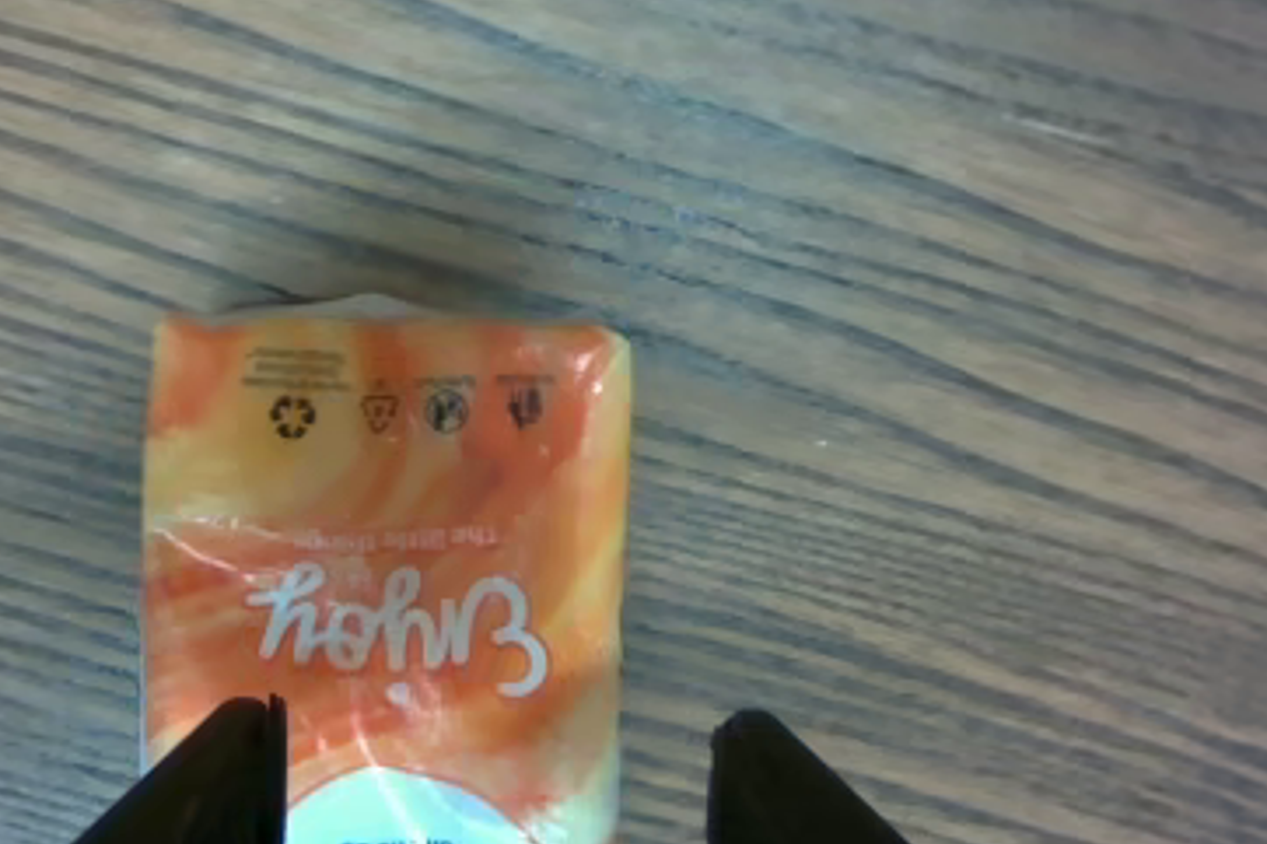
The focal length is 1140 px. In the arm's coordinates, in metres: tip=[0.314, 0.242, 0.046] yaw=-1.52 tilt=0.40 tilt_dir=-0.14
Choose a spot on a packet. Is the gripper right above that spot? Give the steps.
Packet: pixel (383, 446)
Going straight down, the gripper lands at: (491, 695)
Gap right in the picture ≈ -0.012 m
Gap up in the picture ≈ 0.025 m
Picture right, in the arm's axes = (cos(yaw), sin(yaw)) = (cos(-1.52), sin(-1.52)) = (0.051, -0.999)
Picture up, in the arm's axes = (-sin(yaw), cos(yaw)) = (0.999, 0.051)
Move = gap right * picture right + gap up * picture up = -0.012 * (0.051, -0.999) + 0.025 * (0.999, 0.051) = (0.024, 0.013) m
New position = tip + move = (0.314, 0.242) + (0.024, 0.013) = (0.338, 0.255) m
Length of the move = sqrt(0.024^2 + 0.013^2) = 0.027 m
Lined up (within 0.02 m)? 0.027 >= 0.02, so no
